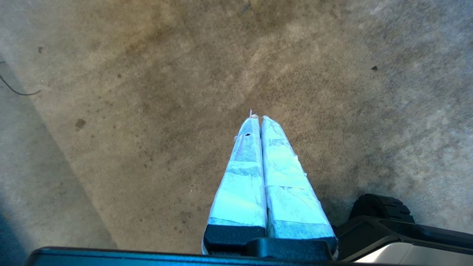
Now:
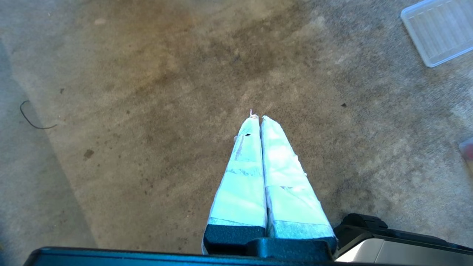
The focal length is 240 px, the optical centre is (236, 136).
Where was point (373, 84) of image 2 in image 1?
[415, 40]
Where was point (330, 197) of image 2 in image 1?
[346, 174]
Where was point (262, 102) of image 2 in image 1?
[275, 63]
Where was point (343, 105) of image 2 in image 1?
[374, 68]
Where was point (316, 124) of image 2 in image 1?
[338, 91]
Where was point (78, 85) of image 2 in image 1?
[58, 43]
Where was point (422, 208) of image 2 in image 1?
[449, 187]
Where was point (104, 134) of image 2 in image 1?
[94, 101]
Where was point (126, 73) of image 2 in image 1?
[113, 27]
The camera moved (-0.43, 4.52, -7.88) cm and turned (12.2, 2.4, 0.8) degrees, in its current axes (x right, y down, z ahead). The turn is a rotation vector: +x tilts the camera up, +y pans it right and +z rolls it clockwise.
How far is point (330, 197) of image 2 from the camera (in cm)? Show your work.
Same point in image 1: (346, 174)
Lens distortion: small
Without the rotation = (346, 174) rotated by (-12.2, -2.4, -0.8) degrees = (341, 226)
Shift in y = 226 - 197 = 29 px
Pixels from centre = 226 - 136 = 90 px
Depth = (focal length × move down - pixels from centre × move ahead) / shift = (240 × 4.52 - 90 × (-7.88)) / 29 = (1084.8 - (-709.2)) / 29 = 1794 / 29 = 61.9 cm
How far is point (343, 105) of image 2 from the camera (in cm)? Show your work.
Same point in image 1: (374, 68)
Lens distortion: small
Without the rotation = (374, 68) rotated by (-12.2, -2.4, -0.8) degrees = (356, 120)
Shift in y = 120 - 105 = 15 px
Pixels from centre = 120 - 136 = -16 px
Depth = (focal length × move down - pixels from centre × move ahead) / shift = (240 × 4.52 - (-16) × (-7.88)) / 15 = (1084.8 - 126.08) / 15 = 958.72 / 15 = 63.9 cm
